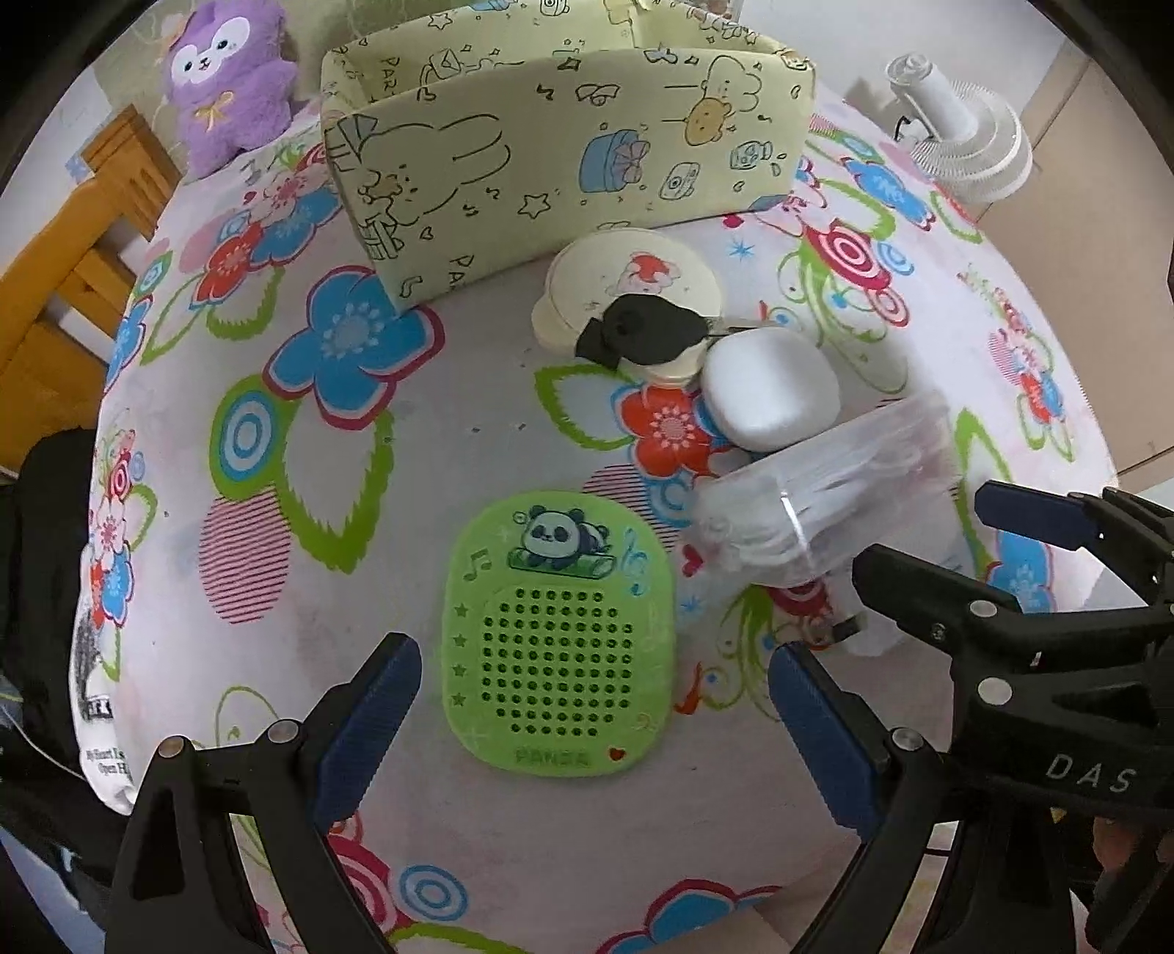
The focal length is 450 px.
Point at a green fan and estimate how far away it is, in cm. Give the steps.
Pixel: (556, 650)
Edge pixels: (443, 625), (673, 642)
Size in pixels = sqrt((673 - 443)^2 + (642 - 625)^2) = 231 px
True size ≈ 7.2 cm
Distance = focal length * true size / size in pixels = 450 * 7.2 / 231 = 14.0 cm
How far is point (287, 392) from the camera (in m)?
0.158
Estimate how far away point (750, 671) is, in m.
0.140
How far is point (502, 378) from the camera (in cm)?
16.2
